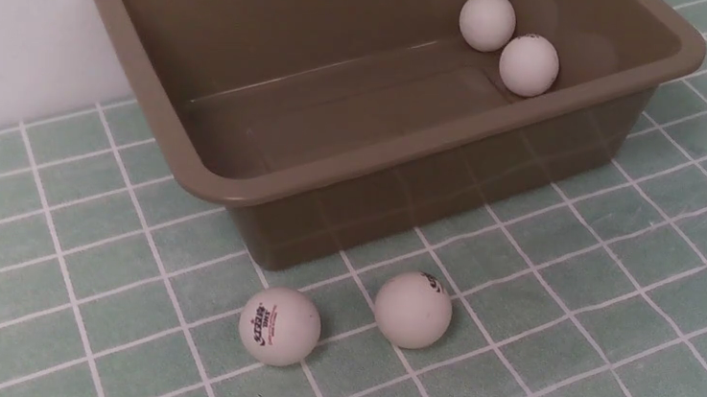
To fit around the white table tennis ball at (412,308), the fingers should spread 1.5 in.
